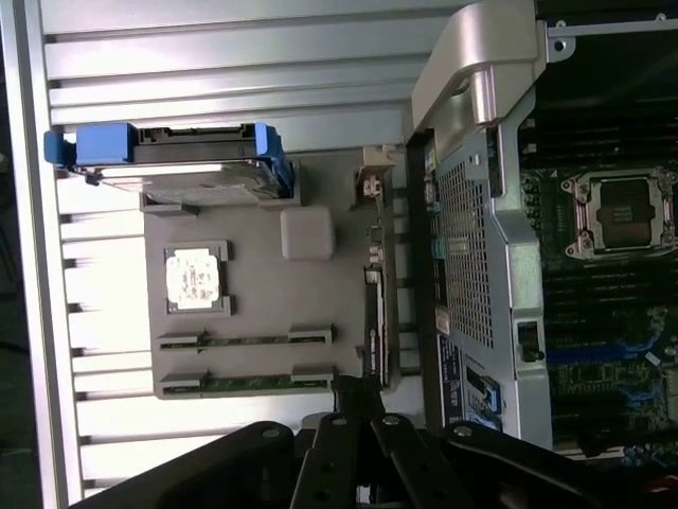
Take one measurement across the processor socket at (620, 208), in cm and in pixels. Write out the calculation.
True span ~ 7.2 cm
Edge pixels: (618, 171), (624, 256)
Span in pixels = sqrt((624 - 618)**2 + (256 - 171)**2) = 85 px
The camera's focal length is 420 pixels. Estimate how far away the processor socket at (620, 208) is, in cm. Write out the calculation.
Distance = focal length * true span / span in pixels = 420 * 7.2 / 85 = 35.6 cm
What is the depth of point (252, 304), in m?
0.36
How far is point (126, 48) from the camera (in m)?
0.37
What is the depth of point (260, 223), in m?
0.36
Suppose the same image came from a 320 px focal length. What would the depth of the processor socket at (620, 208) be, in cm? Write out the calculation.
Distance = focal length * true span / span in pixels = 320 * 7.2 / 85 = 27.1 cm
